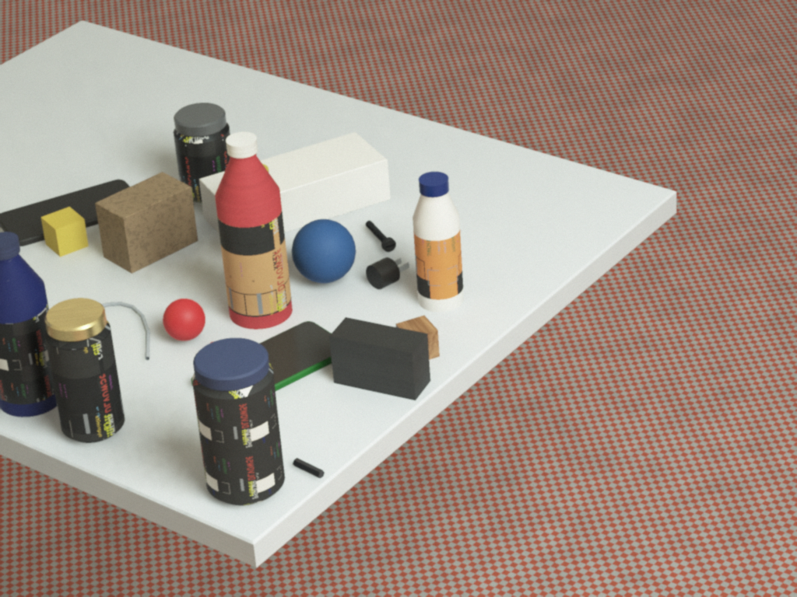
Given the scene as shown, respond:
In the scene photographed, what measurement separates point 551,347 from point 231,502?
1.515m

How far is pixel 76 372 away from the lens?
2062mm

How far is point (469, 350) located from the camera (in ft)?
7.228

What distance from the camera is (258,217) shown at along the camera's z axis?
219.3 centimetres

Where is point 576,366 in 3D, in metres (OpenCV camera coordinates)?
(0.272, 0.104, 3.420)

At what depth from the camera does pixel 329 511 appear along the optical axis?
315.3cm

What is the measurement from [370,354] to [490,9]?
97.74 inches

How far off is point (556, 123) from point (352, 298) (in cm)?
185.1

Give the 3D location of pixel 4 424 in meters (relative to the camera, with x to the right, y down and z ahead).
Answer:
(-0.378, 0.121, 2.147)

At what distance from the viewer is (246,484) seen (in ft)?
6.544

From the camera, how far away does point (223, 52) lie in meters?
4.431

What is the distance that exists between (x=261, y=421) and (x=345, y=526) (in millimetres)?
1172

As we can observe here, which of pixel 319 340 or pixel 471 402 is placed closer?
pixel 319 340

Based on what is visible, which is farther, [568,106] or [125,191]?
[568,106]

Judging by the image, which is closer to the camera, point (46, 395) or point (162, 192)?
point (46, 395)

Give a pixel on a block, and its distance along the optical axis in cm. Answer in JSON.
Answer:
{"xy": [380, 358], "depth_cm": 212.8}

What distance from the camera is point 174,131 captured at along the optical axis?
8.082 feet

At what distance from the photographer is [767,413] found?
328.4 centimetres
